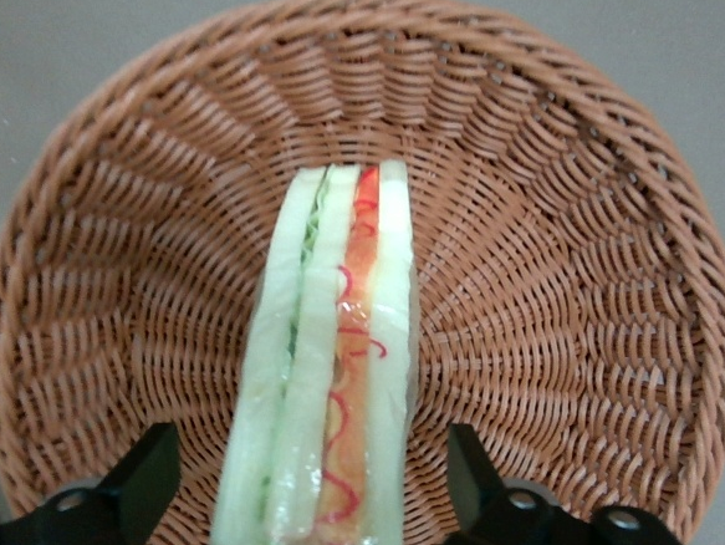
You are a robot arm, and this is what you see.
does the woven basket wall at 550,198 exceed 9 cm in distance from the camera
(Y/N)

Y

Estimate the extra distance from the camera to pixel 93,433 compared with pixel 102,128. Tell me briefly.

Estimated 3.8 cm.

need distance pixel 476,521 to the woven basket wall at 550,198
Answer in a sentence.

It comes to 15.3 cm.

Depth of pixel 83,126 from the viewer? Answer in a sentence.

I'd say 16.9 cm.

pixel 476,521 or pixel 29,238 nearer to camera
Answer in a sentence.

The closer one is pixel 476,521.

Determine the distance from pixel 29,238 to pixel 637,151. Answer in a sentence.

They're about 22.5 cm apart.

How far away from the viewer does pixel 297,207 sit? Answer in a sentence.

Its depth is about 17.5 cm.

